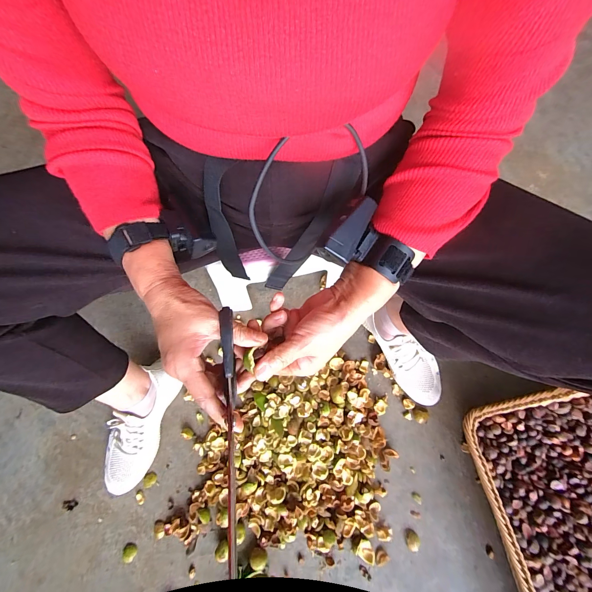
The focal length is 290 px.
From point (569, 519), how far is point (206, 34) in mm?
813

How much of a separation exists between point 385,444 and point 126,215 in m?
0.57

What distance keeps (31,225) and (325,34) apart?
308 millimetres

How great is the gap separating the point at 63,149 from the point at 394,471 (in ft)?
2.27

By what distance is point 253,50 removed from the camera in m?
0.17

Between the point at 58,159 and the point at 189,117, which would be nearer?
the point at 189,117

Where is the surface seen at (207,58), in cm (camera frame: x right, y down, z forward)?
(-5.4, -14.5, 17.6)

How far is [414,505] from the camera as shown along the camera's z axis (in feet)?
1.78

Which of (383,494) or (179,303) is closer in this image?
(179,303)

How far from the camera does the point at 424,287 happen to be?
0.32 m

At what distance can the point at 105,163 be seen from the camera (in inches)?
10.85

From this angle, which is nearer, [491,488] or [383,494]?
[491,488]

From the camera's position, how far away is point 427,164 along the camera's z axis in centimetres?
27.7

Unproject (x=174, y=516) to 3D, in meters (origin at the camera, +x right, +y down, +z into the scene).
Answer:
(-0.225, 0.410, 0.536)

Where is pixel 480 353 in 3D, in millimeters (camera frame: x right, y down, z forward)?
(216, 68, 338)

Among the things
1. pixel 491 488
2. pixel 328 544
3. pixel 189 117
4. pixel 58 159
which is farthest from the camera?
pixel 328 544

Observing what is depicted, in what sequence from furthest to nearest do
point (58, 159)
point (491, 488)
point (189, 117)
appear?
point (491, 488) > point (58, 159) > point (189, 117)

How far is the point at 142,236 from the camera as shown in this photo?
28.6 centimetres

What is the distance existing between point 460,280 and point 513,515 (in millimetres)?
491

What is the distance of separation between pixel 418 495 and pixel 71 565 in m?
0.64

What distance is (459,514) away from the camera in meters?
0.54

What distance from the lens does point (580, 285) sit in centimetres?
24.1

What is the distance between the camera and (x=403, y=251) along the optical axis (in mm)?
277
